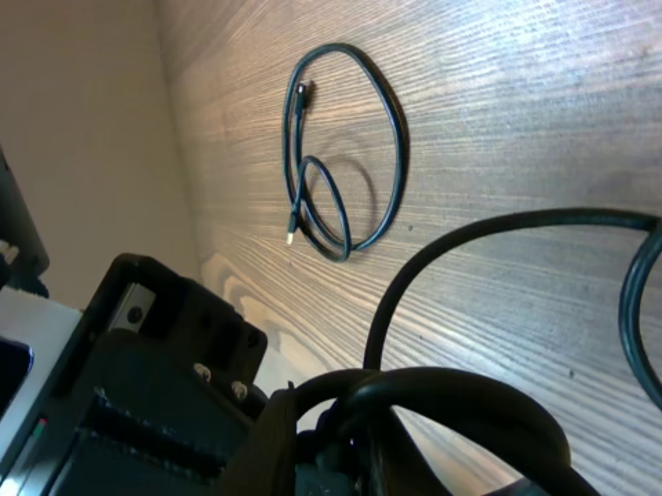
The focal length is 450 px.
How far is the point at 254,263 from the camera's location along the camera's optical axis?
57.6cm

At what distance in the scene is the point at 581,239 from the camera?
0.648 feet

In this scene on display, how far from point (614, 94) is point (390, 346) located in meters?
0.231

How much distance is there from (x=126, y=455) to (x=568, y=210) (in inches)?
7.61

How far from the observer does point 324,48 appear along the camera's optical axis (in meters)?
0.330

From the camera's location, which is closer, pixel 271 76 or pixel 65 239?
pixel 271 76

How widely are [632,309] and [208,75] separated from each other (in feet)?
1.756

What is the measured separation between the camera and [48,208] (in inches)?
27.19

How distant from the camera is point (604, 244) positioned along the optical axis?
18.9 centimetres

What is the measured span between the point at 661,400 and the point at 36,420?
8.84 inches

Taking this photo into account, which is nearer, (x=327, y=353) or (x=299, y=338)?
(x=327, y=353)

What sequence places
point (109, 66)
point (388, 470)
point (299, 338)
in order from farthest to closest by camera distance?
point (109, 66), point (299, 338), point (388, 470)

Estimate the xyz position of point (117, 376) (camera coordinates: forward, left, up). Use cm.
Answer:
(12.4, 5.9, -3.6)

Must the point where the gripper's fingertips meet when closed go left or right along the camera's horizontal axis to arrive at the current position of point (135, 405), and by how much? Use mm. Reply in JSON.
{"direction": "left", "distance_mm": 53}

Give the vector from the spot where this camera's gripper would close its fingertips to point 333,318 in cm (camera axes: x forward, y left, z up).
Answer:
(32.6, -0.2, -3.2)

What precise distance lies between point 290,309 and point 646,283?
1.220 feet

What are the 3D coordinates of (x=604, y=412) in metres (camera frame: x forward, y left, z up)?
(0.206, -0.127, -0.077)

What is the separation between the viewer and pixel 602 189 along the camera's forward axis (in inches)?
7.28

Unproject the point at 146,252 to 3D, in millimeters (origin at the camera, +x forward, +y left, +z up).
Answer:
(774, 319, -8)

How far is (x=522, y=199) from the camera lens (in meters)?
0.219

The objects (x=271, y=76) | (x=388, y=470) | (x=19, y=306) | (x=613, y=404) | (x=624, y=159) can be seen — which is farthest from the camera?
(x=271, y=76)

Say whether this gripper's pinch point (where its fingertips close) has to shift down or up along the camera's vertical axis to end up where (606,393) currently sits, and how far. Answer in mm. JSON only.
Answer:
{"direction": "down", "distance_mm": 32}

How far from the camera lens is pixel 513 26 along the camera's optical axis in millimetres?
202

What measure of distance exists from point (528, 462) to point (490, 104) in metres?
0.191

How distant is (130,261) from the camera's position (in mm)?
151

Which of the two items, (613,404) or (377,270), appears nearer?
(613,404)

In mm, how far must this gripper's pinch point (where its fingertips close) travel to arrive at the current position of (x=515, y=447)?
38
